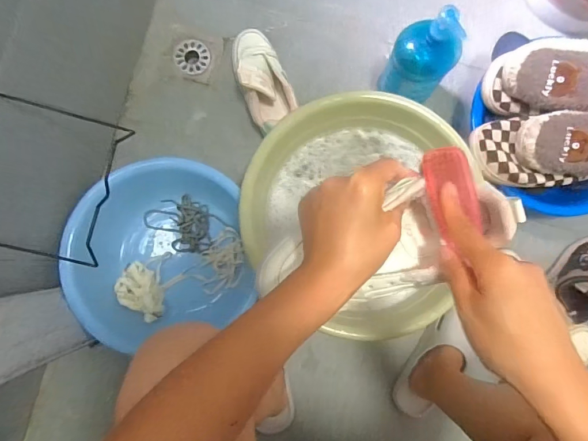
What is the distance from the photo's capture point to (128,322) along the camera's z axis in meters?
0.720

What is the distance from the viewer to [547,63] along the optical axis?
61.7 centimetres

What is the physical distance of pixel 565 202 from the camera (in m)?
0.714

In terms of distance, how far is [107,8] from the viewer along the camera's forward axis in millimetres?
649

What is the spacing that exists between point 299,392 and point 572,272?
22.17 inches

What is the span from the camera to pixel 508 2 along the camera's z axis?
0.810 meters

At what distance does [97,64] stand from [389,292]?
1.959ft

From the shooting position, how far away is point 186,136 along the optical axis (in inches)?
31.03

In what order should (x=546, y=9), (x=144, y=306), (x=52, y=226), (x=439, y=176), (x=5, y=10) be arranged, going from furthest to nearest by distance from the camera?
(x=546, y=9), (x=144, y=306), (x=52, y=226), (x=5, y=10), (x=439, y=176)

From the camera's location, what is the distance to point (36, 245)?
63.1 cm

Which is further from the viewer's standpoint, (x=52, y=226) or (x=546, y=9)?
(x=546, y=9)

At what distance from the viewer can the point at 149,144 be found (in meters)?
0.759

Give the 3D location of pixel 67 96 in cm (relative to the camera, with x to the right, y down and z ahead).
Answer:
(-32.7, -18.0, 59.8)

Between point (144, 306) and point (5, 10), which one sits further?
point (144, 306)

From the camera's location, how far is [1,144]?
0.532m

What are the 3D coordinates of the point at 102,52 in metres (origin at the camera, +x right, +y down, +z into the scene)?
(-0.306, -0.270, 0.659)

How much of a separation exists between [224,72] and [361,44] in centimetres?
29.3

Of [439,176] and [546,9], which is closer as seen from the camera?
[439,176]

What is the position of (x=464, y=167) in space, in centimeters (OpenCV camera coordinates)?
(14.8, -4.5, 32.1)

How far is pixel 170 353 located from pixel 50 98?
0.420m

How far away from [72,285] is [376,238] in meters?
0.575

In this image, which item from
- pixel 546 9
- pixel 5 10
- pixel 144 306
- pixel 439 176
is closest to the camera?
pixel 439 176

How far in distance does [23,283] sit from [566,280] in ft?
3.073
